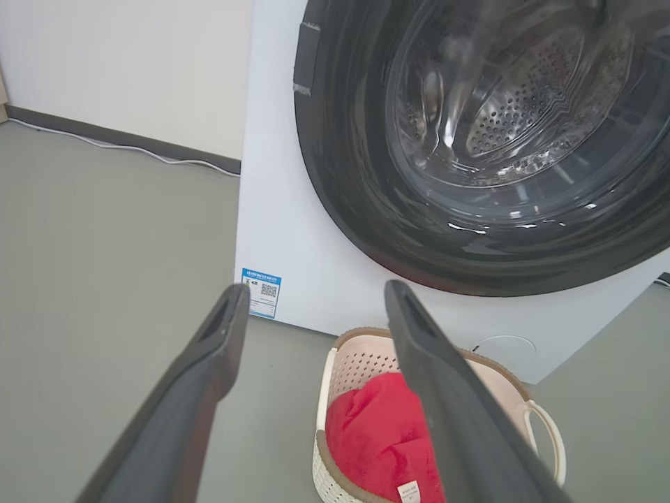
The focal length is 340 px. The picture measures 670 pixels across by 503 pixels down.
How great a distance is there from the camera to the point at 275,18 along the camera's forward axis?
39.5cm

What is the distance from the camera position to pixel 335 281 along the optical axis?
623 mm

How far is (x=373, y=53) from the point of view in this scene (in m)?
0.374

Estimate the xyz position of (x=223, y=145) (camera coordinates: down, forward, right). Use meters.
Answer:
(-0.380, 1.227, -0.398)

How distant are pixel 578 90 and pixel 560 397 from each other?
2.057 ft

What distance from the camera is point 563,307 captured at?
54.7cm

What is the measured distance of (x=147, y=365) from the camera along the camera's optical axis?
59.4 centimetres

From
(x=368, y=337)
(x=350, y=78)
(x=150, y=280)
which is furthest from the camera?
(x=150, y=280)

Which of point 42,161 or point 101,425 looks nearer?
point 101,425

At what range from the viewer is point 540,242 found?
0.474 metres

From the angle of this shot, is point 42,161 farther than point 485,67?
Yes

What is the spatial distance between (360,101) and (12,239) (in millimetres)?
863

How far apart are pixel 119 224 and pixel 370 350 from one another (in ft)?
2.396

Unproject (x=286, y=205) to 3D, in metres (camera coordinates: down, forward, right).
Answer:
(-0.074, 0.544, -0.077)

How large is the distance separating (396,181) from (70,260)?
2.421 ft

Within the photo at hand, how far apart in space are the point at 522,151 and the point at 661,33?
173mm

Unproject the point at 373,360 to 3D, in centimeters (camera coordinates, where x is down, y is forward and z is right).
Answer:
(18.3, 57.2, 6.4)

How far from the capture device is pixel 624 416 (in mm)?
729

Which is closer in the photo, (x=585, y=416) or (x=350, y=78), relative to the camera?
(x=350, y=78)

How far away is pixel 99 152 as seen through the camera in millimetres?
1114

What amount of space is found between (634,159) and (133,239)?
970mm

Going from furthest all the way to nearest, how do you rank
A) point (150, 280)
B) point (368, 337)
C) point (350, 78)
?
point (150, 280), point (368, 337), point (350, 78)

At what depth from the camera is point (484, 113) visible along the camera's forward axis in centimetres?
45.0
